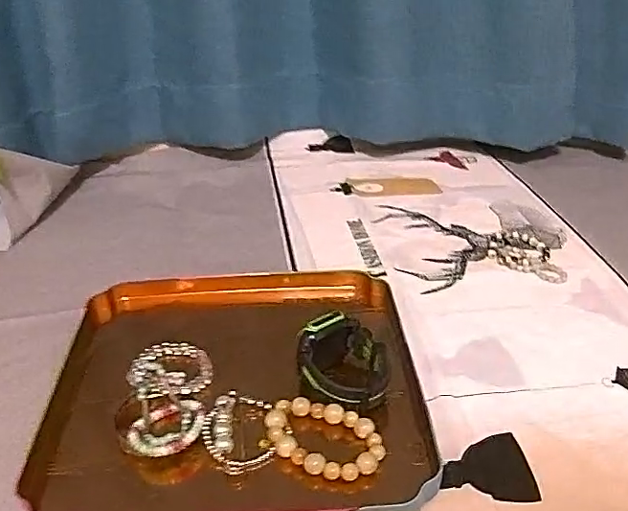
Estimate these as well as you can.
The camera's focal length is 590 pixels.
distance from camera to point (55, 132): 0.749 m
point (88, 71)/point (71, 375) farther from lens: point (88, 71)
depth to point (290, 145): 0.884 m
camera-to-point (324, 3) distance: 0.767 m
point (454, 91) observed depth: 0.791 m
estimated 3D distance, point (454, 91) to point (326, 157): 0.204 m
